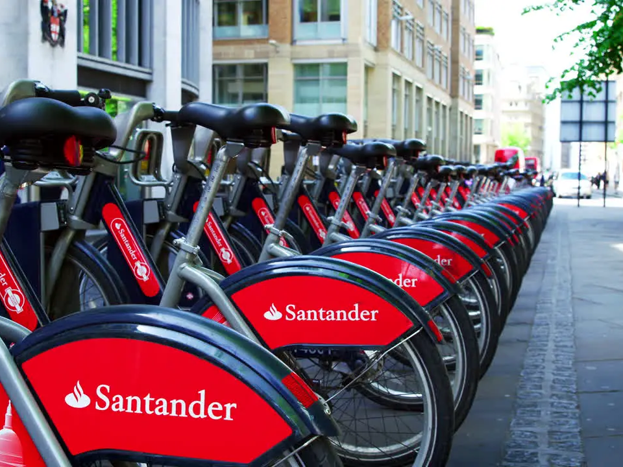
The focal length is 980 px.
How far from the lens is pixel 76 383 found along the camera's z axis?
184cm

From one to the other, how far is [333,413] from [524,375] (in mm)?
2352

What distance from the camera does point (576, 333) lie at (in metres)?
7.01

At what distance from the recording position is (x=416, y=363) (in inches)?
117

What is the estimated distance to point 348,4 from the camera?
3761 centimetres

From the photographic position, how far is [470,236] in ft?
16.8

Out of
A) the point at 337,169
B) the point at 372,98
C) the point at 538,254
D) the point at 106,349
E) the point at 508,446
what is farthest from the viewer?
the point at 372,98

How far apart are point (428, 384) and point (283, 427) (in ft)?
3.94

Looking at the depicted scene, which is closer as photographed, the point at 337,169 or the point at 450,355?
the point at 450,355

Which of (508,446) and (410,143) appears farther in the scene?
(410,143)

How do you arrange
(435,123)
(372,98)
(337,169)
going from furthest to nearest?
1. (435,123)
2. (372,98)
3. (337,169)

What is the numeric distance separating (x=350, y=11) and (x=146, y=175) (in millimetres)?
33730

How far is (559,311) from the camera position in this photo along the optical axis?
8.11 m

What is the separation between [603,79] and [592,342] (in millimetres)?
17040

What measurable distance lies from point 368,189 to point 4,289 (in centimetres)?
532

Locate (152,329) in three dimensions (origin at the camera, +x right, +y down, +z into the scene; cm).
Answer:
(-30, 18, 184)

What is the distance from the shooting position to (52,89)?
3.20 meters

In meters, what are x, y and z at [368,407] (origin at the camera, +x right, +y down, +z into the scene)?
(0.20, 0.62, 3.52)

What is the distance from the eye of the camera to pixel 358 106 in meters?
37.6

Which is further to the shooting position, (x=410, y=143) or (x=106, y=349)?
(x=410, y=143)

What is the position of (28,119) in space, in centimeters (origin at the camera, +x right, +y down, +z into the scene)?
(-57, -23, 196)

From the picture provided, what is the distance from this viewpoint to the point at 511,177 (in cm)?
1830

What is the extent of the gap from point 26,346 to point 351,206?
208 inches
